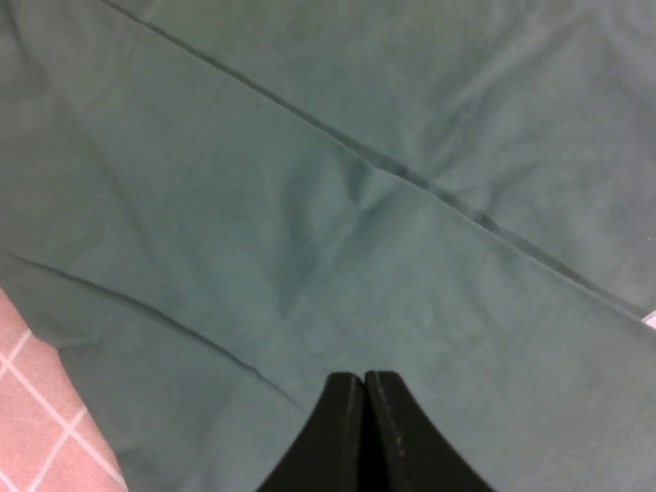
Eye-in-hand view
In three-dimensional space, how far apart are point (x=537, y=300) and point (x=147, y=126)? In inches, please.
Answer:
about 7.7 in
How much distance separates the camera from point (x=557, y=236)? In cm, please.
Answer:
about 23.6 cm
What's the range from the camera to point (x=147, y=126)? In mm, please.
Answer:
about 303 mm
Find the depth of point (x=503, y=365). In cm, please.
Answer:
about 23.2 cm
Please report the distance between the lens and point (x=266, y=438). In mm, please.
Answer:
about 254 mm
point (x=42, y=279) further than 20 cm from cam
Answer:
yep
